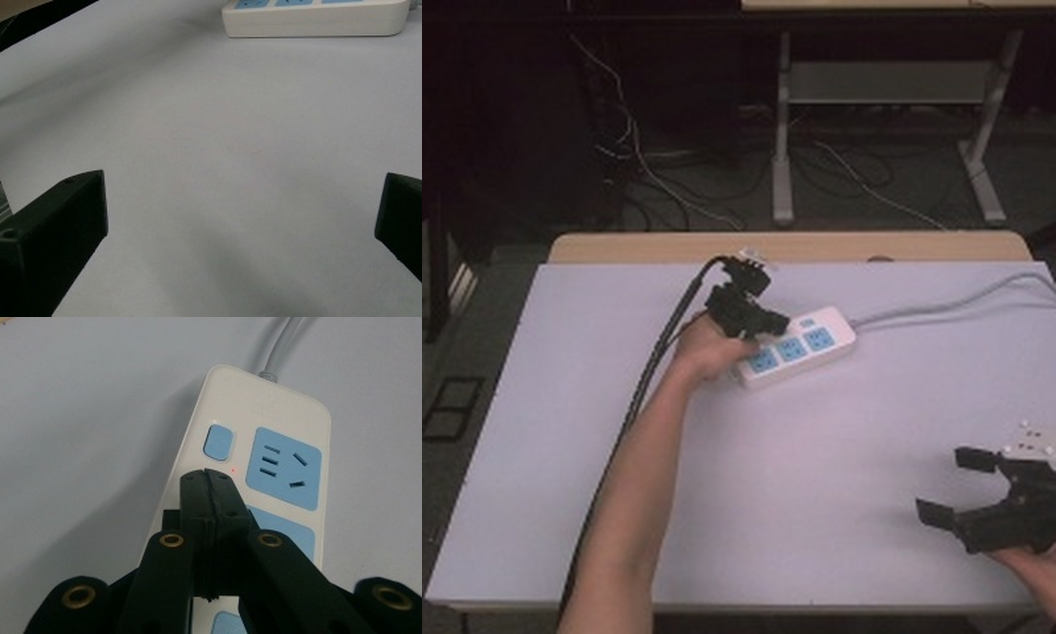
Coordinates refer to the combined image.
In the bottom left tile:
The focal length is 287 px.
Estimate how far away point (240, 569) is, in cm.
7.8
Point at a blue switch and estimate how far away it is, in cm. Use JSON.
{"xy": [218, 441], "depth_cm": 13.0}
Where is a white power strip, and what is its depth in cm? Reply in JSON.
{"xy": [265, 392], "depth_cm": 14.8}
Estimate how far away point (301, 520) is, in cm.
12.2
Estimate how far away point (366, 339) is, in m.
0.236
